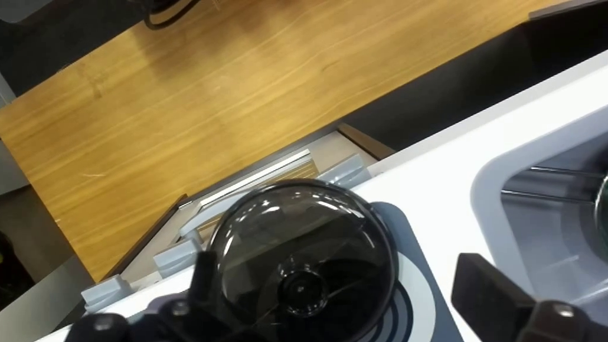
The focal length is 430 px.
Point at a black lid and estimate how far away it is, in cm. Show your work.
Pixel: (301, 260)
Endpoints: (217, 226), (388, 302)
Apparent size = √((388 − 217)² + (302 − 226)²) = 187 px
Actual size ≈ 11.9 cm
Distance from the camera = focal length × actual size ÷ apparent size = 430 × 11.9 ÷ 187 = 27.4 cm
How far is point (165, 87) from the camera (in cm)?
75.9
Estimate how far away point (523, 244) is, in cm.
33.8
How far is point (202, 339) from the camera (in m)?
0.100
